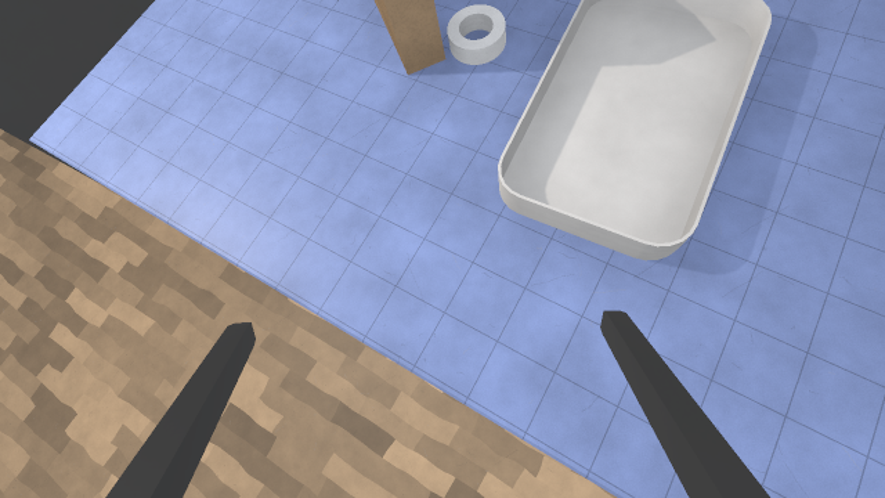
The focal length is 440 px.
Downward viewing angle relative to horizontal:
68 degrees
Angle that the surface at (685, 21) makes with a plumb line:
90 degrees
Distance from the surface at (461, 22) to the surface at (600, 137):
17 centimeters
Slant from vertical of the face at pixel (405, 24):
0 degrees
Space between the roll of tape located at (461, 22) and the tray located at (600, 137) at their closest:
5 centimeters
